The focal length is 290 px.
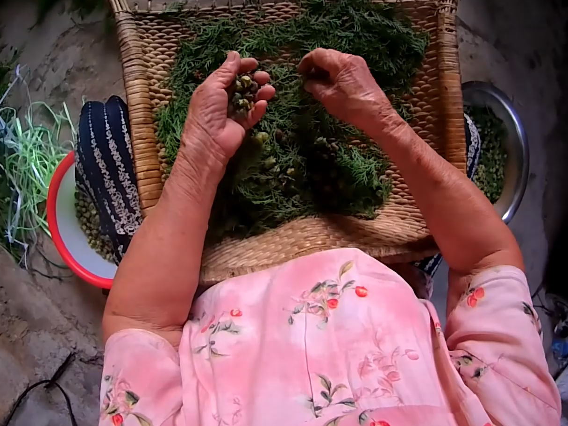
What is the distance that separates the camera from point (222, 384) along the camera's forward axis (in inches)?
7.66

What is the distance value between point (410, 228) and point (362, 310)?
0.181 metres

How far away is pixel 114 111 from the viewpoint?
0.277 m

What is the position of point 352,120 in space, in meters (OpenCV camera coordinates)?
(0.070, -0.094, 0.277)

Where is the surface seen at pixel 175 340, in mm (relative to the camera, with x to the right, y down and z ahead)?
(-107, 128, 251)

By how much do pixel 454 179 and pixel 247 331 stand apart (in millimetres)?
252

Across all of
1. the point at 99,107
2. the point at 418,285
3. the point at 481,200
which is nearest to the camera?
the point at 481,200

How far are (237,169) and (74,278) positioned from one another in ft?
2.536

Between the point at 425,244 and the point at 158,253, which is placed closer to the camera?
the point at 158,253

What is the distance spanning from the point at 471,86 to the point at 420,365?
72.1 cm

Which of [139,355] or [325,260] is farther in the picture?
[325,260]

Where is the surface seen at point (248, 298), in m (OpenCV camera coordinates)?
(-0.036, 0.088, 0.284)

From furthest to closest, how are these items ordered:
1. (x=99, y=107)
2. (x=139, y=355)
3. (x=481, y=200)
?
(x=99, y=107) → (x=481, y=200) → (x=139, y=355)

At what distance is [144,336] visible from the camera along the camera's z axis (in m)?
0.216

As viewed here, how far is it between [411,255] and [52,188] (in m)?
0.811

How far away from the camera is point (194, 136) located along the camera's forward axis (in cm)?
26.7

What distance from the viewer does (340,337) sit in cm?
23.7

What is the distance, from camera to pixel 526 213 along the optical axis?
0.873m

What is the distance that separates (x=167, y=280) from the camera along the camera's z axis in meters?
0.253

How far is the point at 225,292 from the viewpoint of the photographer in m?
0.286

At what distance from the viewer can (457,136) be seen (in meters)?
0.302

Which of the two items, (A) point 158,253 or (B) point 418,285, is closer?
(A) point 158,253

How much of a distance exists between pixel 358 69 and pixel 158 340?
13.07 inches
